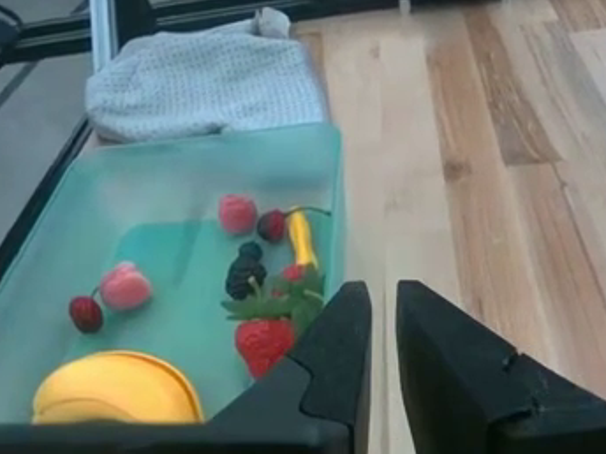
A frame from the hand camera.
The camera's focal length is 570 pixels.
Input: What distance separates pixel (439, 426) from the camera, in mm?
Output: 84 millimetres
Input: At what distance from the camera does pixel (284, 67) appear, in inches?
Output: 20.9 inches
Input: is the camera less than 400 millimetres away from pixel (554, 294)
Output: Yes
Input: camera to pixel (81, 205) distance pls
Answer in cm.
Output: 40.1 centimetres
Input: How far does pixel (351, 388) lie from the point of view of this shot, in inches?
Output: 2.6 inches
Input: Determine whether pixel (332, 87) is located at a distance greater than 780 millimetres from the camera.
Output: No
